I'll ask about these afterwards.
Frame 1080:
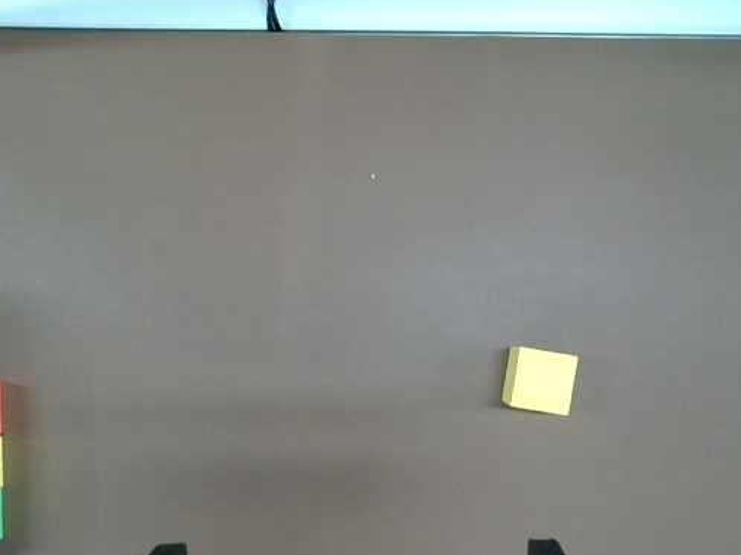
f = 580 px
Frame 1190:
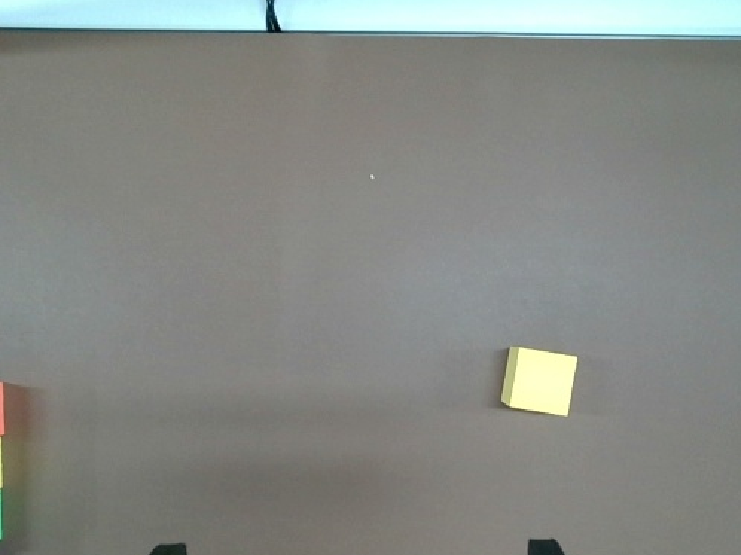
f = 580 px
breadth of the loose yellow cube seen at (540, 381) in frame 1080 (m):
0.07
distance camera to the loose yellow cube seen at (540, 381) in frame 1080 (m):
0.59
